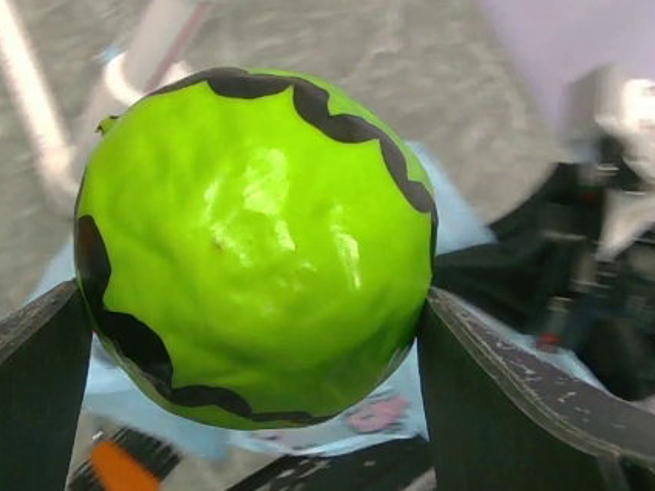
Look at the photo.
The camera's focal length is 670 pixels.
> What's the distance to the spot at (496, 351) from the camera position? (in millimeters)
roughly 107 mm
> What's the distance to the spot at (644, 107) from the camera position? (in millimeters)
roughly 289 mm
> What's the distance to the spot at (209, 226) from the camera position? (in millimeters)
roughly 113 mm
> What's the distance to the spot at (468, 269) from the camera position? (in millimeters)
roughly 373 mm
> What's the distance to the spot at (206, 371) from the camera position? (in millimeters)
roughly 121 mm
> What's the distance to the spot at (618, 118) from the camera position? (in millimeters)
roughly 280 mm
